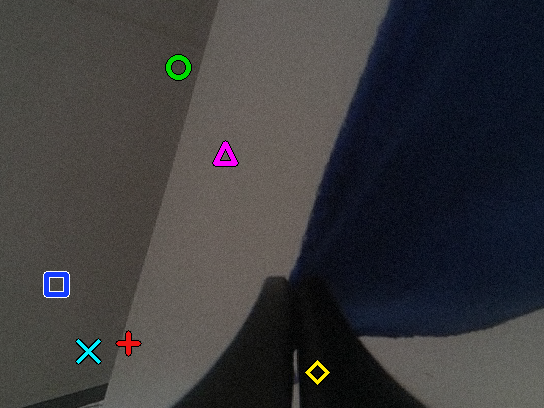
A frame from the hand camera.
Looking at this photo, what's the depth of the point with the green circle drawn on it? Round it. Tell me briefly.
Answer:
Estimated at 93 cm.
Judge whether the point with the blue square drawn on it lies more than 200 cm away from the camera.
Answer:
No.
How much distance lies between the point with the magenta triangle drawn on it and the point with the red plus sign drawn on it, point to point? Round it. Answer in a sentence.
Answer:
It's about 27 cm.
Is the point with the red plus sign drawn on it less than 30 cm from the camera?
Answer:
No.
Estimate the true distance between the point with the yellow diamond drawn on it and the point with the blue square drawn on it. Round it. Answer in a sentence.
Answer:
It's about 94 cm.
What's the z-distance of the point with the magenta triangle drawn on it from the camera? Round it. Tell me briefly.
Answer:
About 52 cm from the camera.
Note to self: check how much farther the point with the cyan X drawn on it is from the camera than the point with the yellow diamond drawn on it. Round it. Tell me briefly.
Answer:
Around 97 cm, I think.
